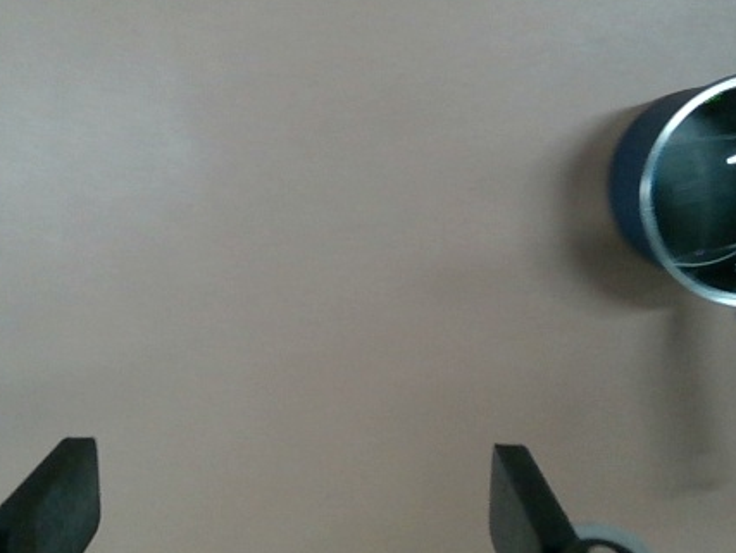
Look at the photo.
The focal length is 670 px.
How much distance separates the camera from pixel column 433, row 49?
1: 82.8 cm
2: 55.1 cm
2
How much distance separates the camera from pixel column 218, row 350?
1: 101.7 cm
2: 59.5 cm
2
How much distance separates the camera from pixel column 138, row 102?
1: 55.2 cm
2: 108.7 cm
1
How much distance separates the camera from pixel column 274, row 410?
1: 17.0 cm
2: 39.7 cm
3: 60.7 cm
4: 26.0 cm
3
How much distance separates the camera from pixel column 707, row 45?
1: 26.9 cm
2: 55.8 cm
2
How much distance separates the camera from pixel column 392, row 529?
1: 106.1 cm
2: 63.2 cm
2
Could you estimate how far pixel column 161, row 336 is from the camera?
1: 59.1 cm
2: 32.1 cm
1
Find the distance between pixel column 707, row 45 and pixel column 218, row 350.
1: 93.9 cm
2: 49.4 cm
2
